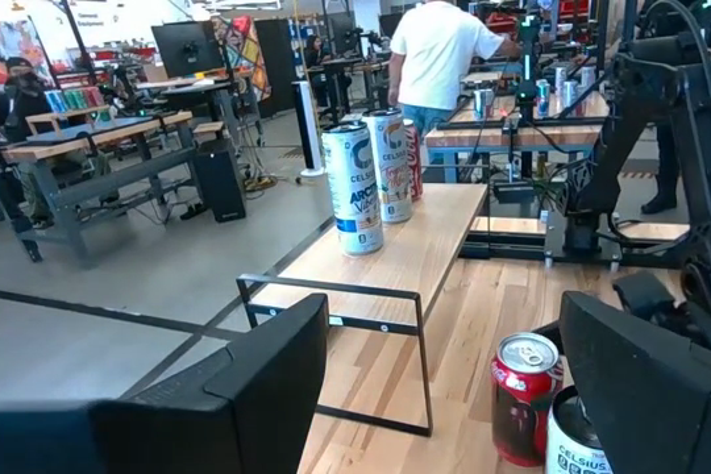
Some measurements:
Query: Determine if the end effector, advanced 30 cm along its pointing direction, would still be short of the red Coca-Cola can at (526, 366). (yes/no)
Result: no
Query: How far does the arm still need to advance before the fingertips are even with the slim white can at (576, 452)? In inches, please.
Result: 4.3 in
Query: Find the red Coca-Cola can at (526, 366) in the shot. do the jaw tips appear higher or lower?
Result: higher
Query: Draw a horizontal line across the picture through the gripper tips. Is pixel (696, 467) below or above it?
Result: below
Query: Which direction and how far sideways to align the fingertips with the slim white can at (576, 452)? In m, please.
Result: right: 0.096 m
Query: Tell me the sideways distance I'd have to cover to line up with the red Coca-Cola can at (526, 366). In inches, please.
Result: right: 3.6 in
